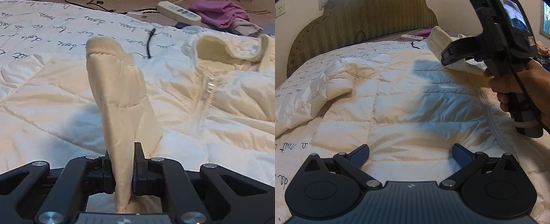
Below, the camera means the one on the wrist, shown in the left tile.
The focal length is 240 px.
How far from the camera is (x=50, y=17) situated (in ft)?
1.677

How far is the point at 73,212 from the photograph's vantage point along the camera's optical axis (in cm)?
6.3

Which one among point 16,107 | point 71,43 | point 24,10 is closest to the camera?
point 16,107

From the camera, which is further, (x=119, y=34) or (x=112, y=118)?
(x=119, y=34)

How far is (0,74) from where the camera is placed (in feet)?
0.832

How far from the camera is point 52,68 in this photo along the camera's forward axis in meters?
0.286

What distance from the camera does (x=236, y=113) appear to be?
27.0cm

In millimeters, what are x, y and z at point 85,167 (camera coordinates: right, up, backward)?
(-20, -22, -92)

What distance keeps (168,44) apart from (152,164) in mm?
403

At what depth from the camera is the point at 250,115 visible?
265 mm

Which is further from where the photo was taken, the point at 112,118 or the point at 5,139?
the point at 5,139

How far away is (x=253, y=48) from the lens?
1.302 ft

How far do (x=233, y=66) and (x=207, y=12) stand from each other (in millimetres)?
551

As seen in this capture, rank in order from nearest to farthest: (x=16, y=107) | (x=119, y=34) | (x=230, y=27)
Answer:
(x=16, y=107) < (x=119, y=34) < (x=230, y=27)

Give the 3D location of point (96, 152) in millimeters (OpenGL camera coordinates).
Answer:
(-36, -36, -208)

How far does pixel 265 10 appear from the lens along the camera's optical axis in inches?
52.43

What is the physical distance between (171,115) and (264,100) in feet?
0.381

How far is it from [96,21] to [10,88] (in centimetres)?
31.7

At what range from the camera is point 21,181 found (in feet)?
0.261

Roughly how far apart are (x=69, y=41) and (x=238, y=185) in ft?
1.336

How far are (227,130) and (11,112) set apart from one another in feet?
0.740

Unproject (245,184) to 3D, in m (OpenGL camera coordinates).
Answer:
(0.038, -0.026, -0.077)

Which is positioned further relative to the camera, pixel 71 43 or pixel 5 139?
pixel 71 43
